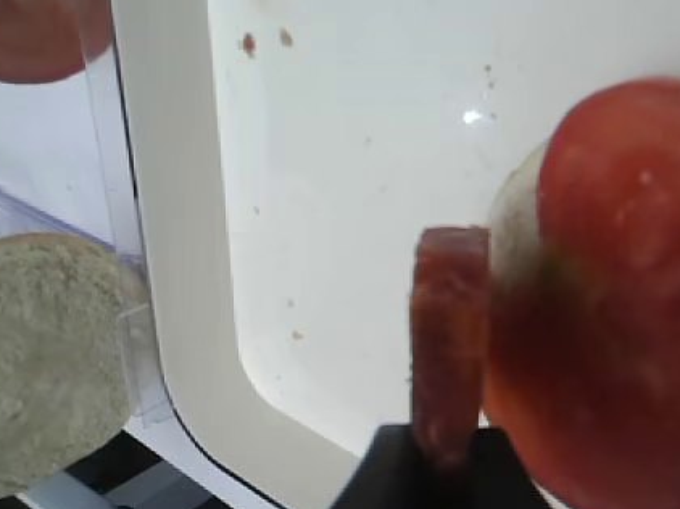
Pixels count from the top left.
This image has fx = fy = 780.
Determine the length of the meat patty. In centimetres, please.
3.9

Depth estimate for the tray, please. In centimetres, please.
19.0

How far should the jaws open to grab the meat patty (centimetres)?
1.1

What is the depth value of the meat patty (centimetres)?
11.2

how far is the meat patty at pixel (451,347) from the tomato slice at pixel (674,305) in real life
In centimetres, please.
4.4

How far off is the tomato slice from whoever took this picture (centimetres)?
13.4

